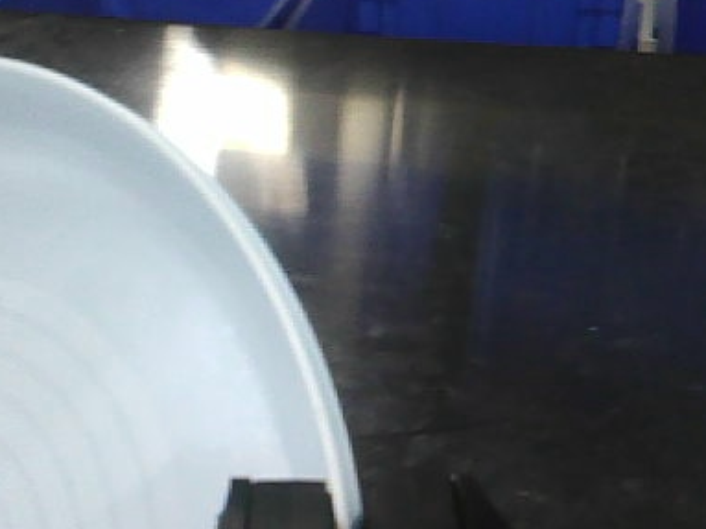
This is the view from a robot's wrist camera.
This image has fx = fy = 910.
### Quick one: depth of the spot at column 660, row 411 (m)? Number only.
0.389

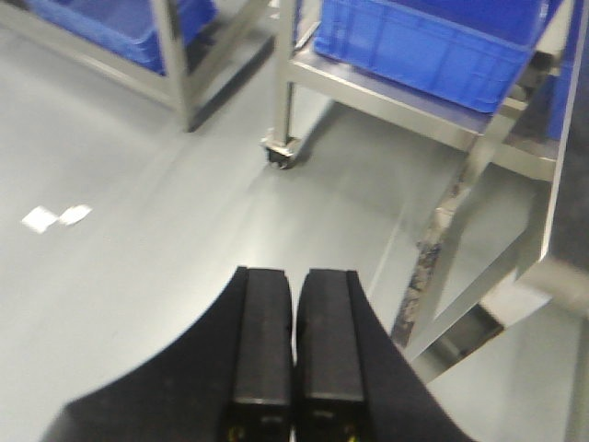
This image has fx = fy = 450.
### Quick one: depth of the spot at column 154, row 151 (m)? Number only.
1.255

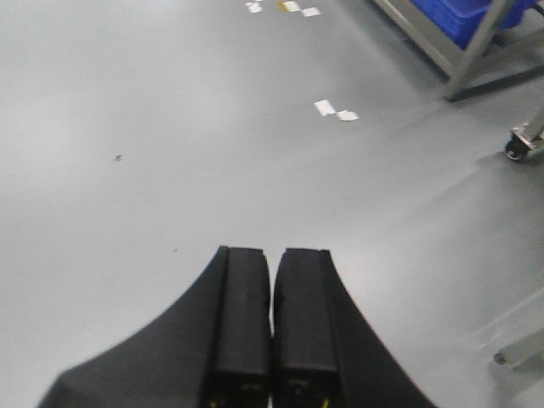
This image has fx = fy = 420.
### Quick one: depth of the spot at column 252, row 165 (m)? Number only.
1.354

